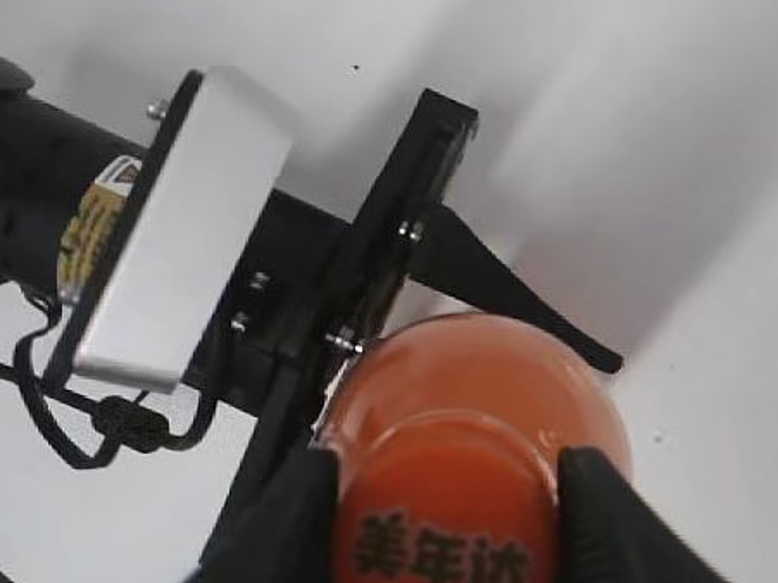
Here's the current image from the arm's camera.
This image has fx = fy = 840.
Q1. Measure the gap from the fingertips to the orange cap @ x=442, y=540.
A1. 1.9 centimetres.

